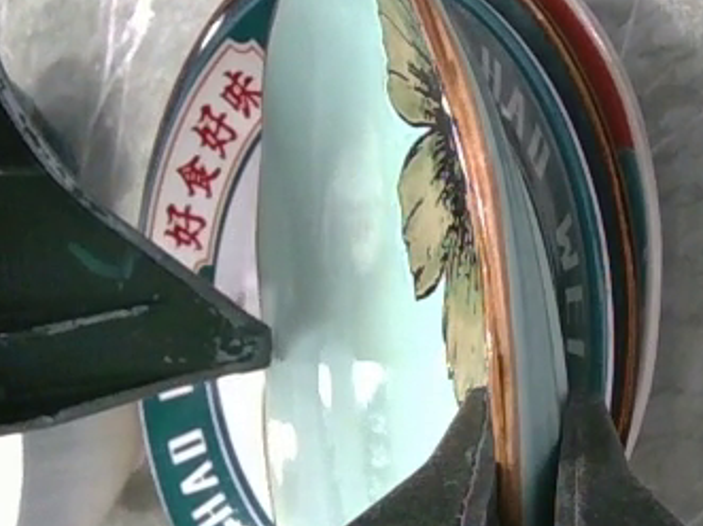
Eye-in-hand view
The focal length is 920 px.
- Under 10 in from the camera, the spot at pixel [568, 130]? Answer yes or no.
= yes
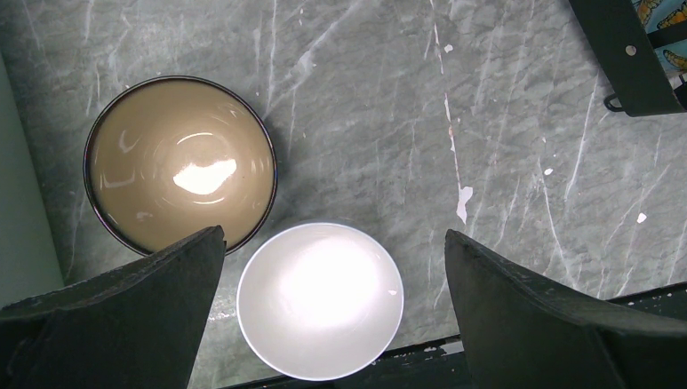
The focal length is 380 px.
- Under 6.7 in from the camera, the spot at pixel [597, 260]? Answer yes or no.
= no
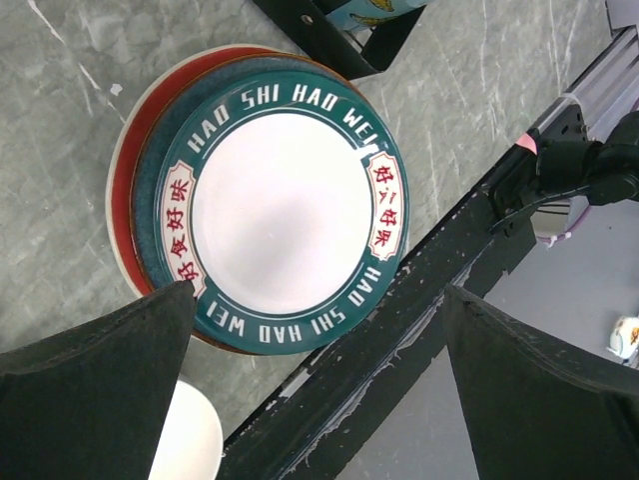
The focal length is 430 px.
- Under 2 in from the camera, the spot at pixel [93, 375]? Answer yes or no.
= no
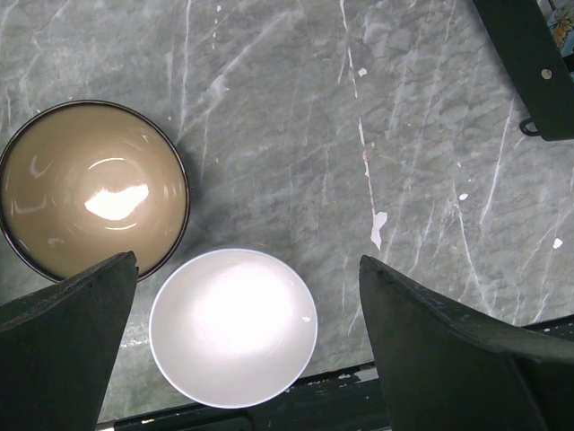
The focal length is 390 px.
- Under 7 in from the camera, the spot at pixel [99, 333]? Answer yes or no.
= yes
